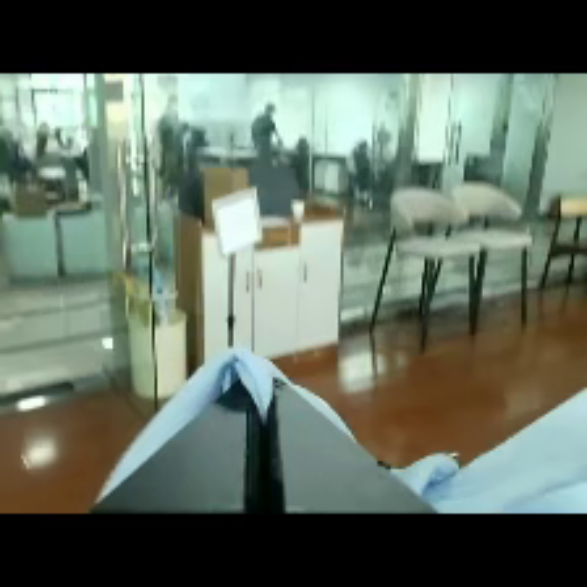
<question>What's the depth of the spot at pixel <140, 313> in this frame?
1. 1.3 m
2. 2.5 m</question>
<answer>2. 2.5 m</answer>
